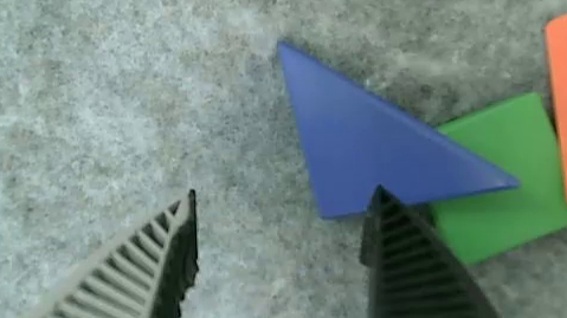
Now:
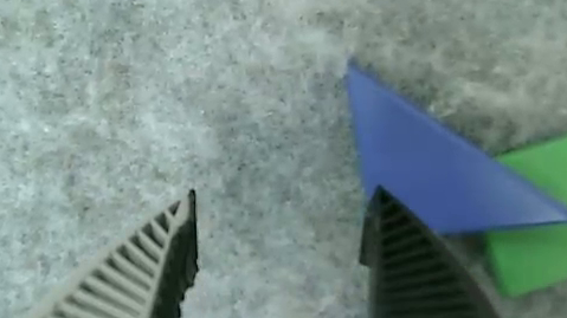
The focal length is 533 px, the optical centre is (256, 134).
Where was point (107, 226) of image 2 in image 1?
[52, 225]
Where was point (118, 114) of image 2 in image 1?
[55, 111]
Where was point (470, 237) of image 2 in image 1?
[420, 208]
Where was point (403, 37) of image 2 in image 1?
[337, 11]
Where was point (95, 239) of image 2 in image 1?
[42, 239]
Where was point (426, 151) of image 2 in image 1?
[363, 126]
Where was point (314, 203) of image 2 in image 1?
[259, 187]
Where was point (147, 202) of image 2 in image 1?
[91, 198]
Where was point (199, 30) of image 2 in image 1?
[130, 19]
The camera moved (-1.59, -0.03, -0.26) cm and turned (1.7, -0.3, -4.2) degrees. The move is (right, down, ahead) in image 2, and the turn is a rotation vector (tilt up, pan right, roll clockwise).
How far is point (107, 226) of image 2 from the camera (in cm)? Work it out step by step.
Match in image 1: (52, 225)
Lens distortion: small
Corrected for the turn = (52, 225) rotated by (-1.7, 0.3, 4.2) degrees = (47, 226)
Shift in x = 47 - 107 = -60 px
Pixels from centre = 47 - 256 = -209 px
Depth = (focal length * move right - pixels from centre * move ahead) / shift = (533 * (-1.59) - (-209) * (-0.26)) / (-60) = (-847.47 - 54.34) / (-60) = -901.81 / (-60) = 15.0 cm
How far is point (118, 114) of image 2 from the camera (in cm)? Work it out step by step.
Match in image 1: (55, 111)
Lens distortion: small
Corrected for the turn = (55, 111) rotated by (-1.7, 0.3, 4.2) degrees = (60, 112)
Shift in x = 60 - 118 = -58 px
Pixels from centre = 60 - 256 = -196 px
Depth = (focal length * move right - pixels from centre * move ahead) / shift = (533 * (-1.59) - (-196) * (-0.26)) / (-58) = (-847.47 - 50.96) / (-58) = -898.43 / (-58) = 15.5 cm
